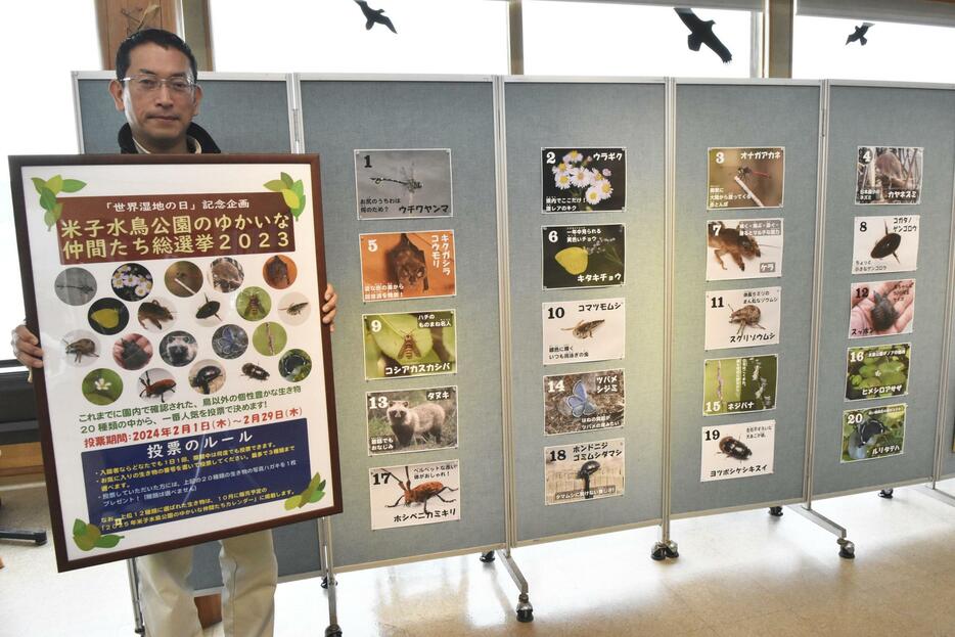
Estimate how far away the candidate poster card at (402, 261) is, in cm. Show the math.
Opposite edges: (360, 266), (456, 266)
Actual size ~ 36.0 cm
Apparent size = 456 - 360 = 96 px
Focal length ~ 600 px
Distance from the camera = focal length * actual size / apparent size = 600 * 36.0 / 96 = 225.0 cm
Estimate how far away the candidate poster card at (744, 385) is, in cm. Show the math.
Opposite edges: (702, 385), (776, 385)
Actual size ~ 33.1 cm
Apparent size = 776 - 702 = 74 px
Distance from the camera = focal length * actual size / apparent size = 600 * 33.1 / 74 = 268.4 cm
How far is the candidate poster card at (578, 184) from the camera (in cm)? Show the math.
Opposite edges: (541, 180), (626, 180)
Actual size ~ 33.6 cm
Apparent size = 626 - 541 = 85 px
Distance from the camera = focal length * actual size / apparent size = 600 * 33.6 / 85 = 237.2 cm
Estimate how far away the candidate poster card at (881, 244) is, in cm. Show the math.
Opposite edges: (852, 244), (919, 244)
Actual size ~ 30.8 cm
Apparent size = 919 - 852 = 67 px
Distance from the camera = focal length * actual size / apparent size = 600 * 30.8 / 67 = 275.8 cm
